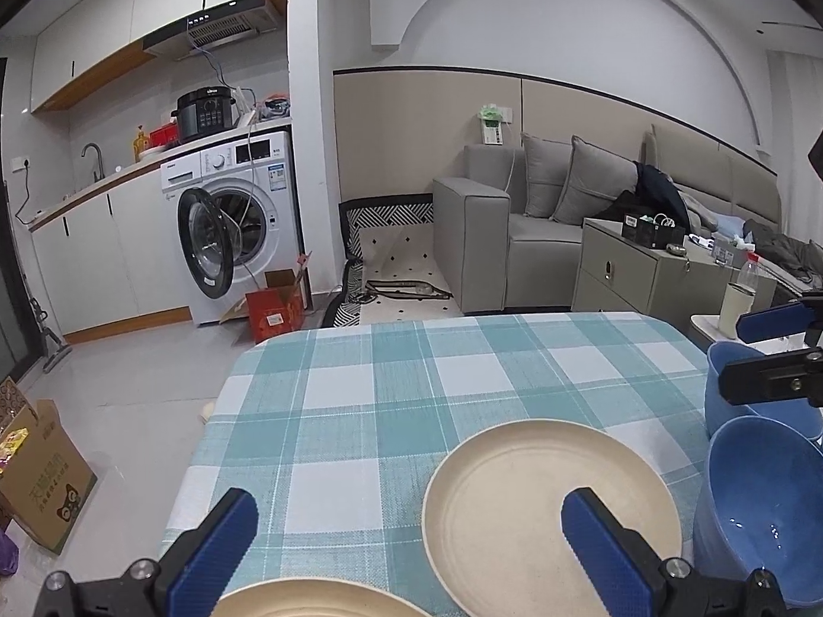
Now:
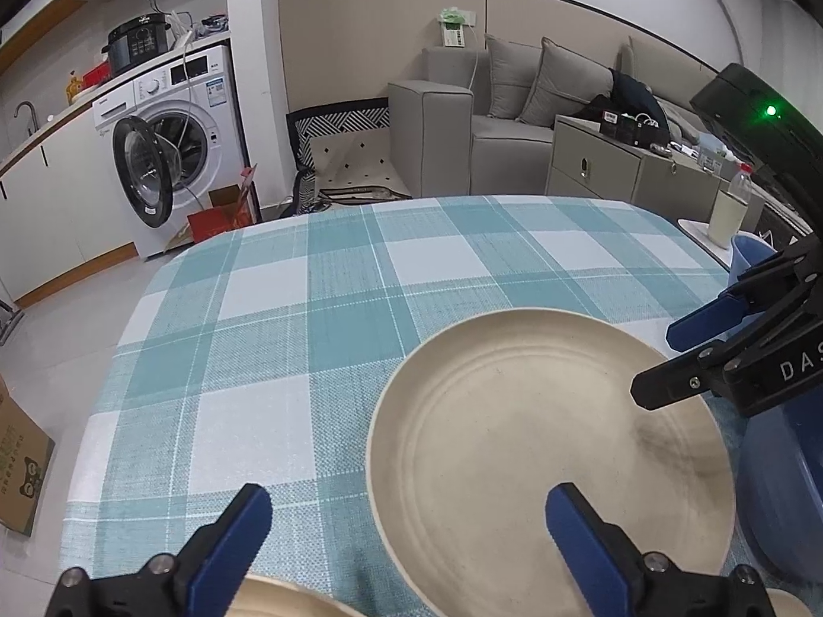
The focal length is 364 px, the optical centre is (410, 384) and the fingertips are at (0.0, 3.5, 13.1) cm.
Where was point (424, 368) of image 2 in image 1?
[462, 459]
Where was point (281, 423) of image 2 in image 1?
[358, 490]
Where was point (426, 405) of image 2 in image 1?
[462, 484]
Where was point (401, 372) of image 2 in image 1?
[446, 462]
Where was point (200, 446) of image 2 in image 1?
[294, 501]
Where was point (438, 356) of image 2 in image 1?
[472, 451]
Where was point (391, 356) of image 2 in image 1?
[438, 450]
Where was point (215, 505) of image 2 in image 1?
[307, 542]
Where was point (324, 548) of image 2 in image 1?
[387, 573]
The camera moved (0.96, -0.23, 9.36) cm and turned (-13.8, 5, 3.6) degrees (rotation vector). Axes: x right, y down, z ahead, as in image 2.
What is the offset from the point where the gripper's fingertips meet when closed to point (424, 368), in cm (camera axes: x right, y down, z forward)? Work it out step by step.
In image 1: (462, 459)
Lens distortion: small
Without the rotation = (462, 459) rotated by (13.8, -5, -3.6) degrees = (431, 368)
Shift in x = 431 - 424 = 7 px, too small to triangulate
Depth by eye ≈ 19.5 cm
Right of the camera = (x - centre x) * depth / focal length = (424 - 410) * 19.5 / 364 = 0.8 cm
Down from the camera = (y - centre y) * depth / focal length = (368 - 384) * 19.5 / 364 = -0.9 cm
From the fingertips = (right, down, depth) - fingertips = (0.8, -0.9, 19.5) - (0.0, 3.5, 13.1) = (0.8, -4.4, 6.4) cm
Would the fingertips close on that exact spot? no
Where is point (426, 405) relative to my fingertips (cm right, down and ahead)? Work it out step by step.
In image 1: (462, 484)
Lens distortion: too large to triangulate
Depth by eye ≈ 19.4 cm
Right of the camera = (x - centre x) * depth / focal length = (426 - 410) * 19.4 / 364 = 0.9 cm
Down from the camera = (y - centre y) * depth / focal length = (405 - 384) * 19.4 / 364 = 1.1 cm
From the fingertips = (right, down, depth) - fingertips = (0.9, 1.1, 19.4) - (0.0, 3.5, 13.1) = (0.9, -2.4, 6.3) cm
Would the fingertips close on that exact spot? no
